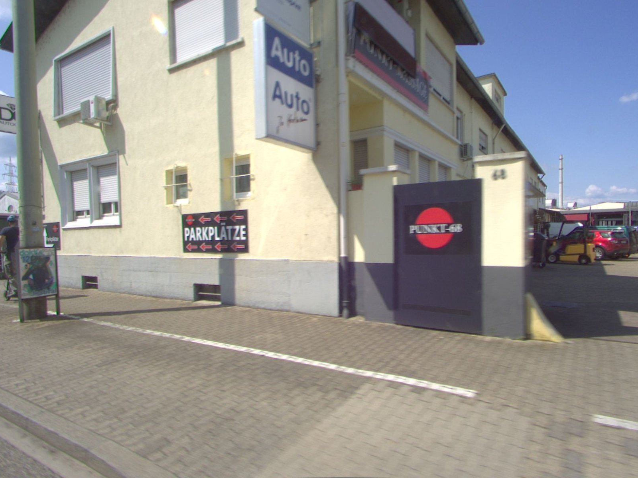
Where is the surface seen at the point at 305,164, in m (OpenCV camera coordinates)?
(-0.23, -1.24, 6.82)

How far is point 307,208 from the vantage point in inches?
268

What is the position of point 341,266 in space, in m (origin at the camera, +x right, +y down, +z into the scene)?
(0.38, 0.43, 6.42)

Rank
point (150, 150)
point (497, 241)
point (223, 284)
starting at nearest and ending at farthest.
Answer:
1. point (497, 241)
2. point (223, 284)
3. point (150, 150)

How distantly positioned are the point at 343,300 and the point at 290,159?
2564mm

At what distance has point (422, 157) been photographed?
1002 centimetres

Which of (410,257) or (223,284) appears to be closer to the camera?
(410,257)

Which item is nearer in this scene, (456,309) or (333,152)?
(456,309)

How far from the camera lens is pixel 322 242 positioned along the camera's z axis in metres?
6.63

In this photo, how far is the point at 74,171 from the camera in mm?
11937

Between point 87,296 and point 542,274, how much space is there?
46.1 ft

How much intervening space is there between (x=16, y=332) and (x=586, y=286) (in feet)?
42.1

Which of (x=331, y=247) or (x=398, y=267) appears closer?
(x=398, y=267)

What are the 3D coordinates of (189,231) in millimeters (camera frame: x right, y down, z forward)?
(-2784, -147, 8625)

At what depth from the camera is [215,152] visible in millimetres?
8154

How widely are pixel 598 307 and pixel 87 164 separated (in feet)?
41.9

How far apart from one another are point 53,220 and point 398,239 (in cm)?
1130

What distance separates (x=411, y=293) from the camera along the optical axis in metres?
5.65

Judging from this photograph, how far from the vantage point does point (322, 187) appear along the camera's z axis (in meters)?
6.62

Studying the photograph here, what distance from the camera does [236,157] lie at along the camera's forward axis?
7.83 m

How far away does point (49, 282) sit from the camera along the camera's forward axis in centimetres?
763

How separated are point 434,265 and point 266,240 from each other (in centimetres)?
326

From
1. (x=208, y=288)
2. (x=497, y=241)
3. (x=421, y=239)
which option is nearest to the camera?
(x=497, y=241)
